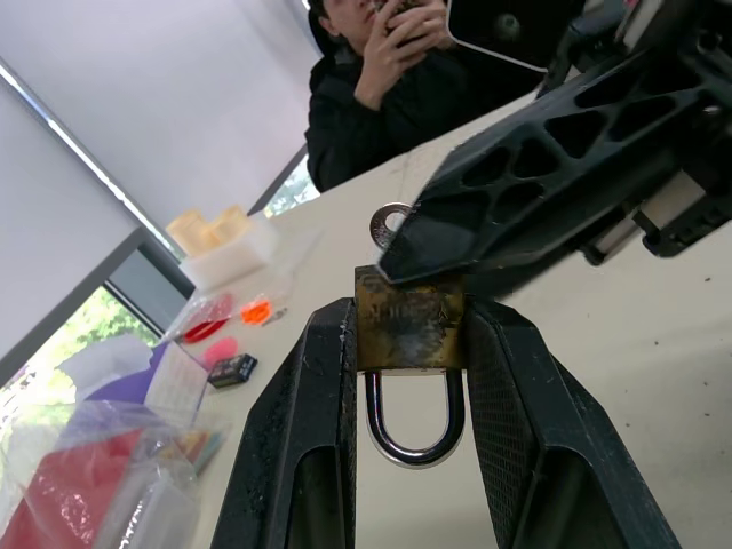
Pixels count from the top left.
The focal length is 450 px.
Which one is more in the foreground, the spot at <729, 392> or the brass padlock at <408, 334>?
The brass padlock at <408, 334> is nearer.
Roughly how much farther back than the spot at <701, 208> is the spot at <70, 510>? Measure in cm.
It's 19.5cm farther away.
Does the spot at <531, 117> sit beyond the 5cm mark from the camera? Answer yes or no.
Yes
